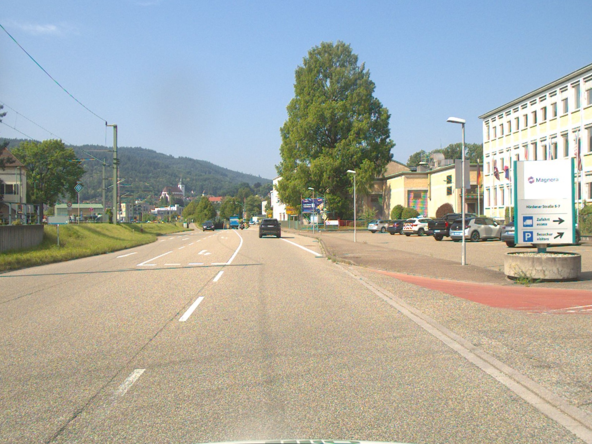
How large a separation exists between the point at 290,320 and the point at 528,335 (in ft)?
11.3

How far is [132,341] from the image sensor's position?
7.60 m

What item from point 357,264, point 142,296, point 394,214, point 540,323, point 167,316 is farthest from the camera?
point 394,214

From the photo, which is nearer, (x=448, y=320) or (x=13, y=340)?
(x=13, y=340)

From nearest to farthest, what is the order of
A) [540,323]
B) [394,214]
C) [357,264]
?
[540,323], [357,264], [394,214]

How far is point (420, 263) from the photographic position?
19764 millimetres

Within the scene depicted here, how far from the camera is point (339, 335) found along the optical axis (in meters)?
8.10

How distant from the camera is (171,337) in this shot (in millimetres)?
7909

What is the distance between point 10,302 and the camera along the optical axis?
11.3 m

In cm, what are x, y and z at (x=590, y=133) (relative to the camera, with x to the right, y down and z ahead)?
(2191, -630, 4505)

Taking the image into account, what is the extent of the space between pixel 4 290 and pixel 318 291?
23.2 ft

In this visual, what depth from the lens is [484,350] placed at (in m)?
7.29

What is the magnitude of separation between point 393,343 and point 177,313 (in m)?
3.92

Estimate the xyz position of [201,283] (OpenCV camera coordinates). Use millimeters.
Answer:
(-2309, 1443, 14542)

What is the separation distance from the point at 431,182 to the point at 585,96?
30542 millimetres

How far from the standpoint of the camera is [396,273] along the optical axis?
668 inches

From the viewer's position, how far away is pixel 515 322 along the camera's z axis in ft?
29.5

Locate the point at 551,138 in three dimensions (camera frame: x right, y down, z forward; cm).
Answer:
(2116, -662, 4995)

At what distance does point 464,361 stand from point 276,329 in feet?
9.33

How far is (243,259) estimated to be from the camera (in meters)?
23.5

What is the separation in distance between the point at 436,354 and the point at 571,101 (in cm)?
4542

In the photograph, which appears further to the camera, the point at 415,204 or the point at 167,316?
the point at 415,204
